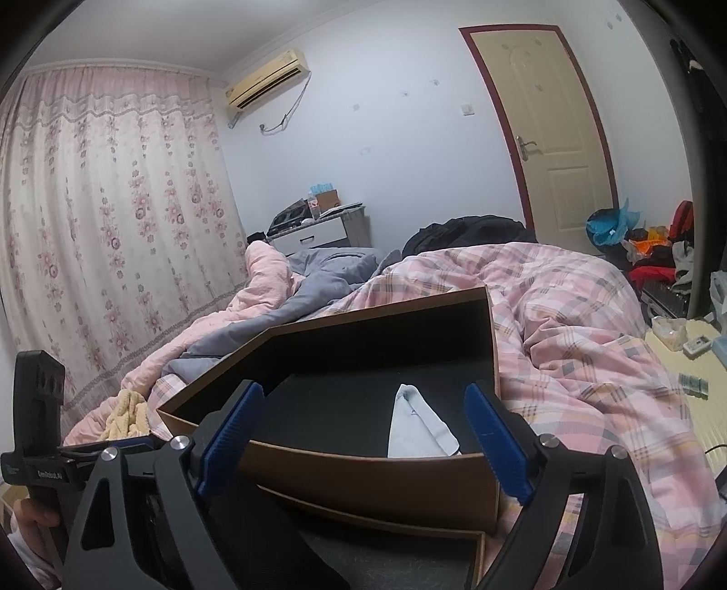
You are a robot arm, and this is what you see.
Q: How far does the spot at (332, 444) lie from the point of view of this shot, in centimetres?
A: 22.0 cm
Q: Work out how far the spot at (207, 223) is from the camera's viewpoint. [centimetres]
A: 155.1 cm
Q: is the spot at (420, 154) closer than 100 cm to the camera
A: Nope
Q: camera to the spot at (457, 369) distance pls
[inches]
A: 10.3 in
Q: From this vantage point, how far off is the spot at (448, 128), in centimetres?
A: 147.1 cm
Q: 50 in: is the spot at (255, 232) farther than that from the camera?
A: Yep
